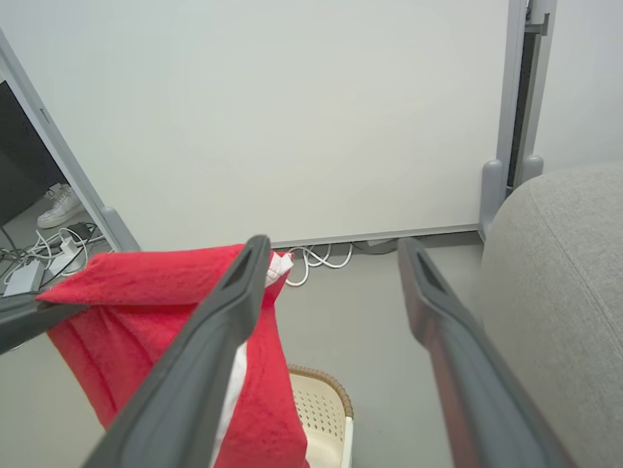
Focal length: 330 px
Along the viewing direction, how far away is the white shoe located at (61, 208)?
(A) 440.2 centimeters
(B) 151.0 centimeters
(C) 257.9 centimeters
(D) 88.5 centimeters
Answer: B
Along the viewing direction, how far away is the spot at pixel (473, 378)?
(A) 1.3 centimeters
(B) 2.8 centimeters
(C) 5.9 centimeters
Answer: C
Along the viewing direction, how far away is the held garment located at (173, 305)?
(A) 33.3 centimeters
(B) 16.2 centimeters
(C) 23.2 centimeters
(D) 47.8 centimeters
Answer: B
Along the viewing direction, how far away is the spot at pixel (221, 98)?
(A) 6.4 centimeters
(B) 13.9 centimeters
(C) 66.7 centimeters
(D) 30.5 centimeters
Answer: C
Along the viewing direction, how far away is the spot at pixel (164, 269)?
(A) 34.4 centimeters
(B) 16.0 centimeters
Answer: B
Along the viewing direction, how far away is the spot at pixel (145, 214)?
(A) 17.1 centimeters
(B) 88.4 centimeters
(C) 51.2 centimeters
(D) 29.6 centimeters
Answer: B
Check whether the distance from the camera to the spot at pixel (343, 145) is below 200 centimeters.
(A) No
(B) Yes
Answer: B
